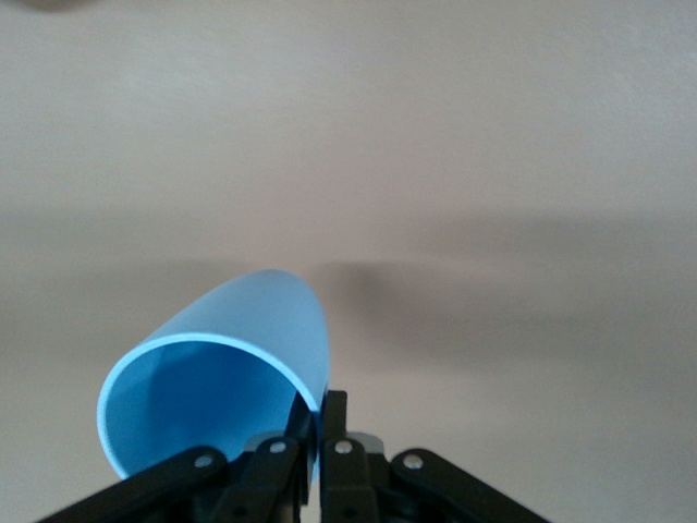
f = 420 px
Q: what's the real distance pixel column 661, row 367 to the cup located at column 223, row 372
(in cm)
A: 34.6 cm.
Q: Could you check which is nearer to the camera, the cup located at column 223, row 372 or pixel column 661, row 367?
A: The cup located at column 223, row 372.
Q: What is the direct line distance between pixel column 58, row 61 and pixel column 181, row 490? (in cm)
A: 33.8 cm.
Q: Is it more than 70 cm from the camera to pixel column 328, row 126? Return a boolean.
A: False
